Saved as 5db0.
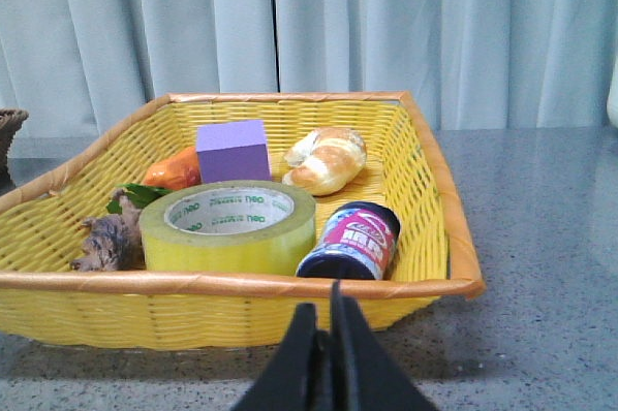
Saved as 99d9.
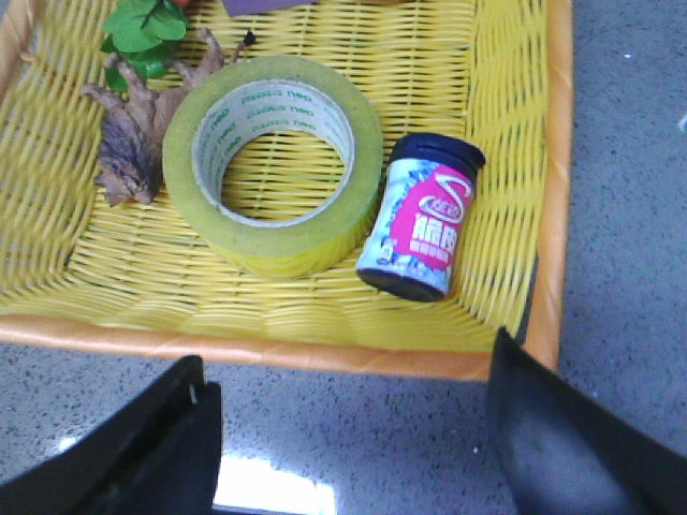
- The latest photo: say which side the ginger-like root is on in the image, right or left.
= left
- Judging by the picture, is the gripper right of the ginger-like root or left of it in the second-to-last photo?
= right
